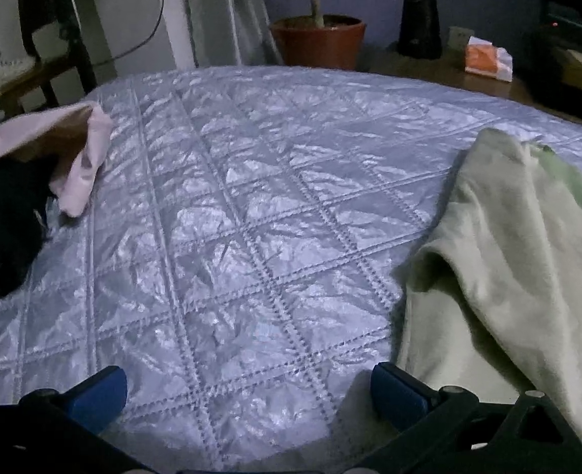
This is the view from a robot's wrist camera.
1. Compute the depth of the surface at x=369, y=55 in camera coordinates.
41.4 in.
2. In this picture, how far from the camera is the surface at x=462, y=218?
8.0 in.
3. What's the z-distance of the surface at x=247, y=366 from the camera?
6.5 in.
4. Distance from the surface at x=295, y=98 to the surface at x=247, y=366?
11.9 in.
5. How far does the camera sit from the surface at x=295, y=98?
15.2 in.
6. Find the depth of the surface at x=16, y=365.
6.6 in.
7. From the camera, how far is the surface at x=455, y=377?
5.6 in.
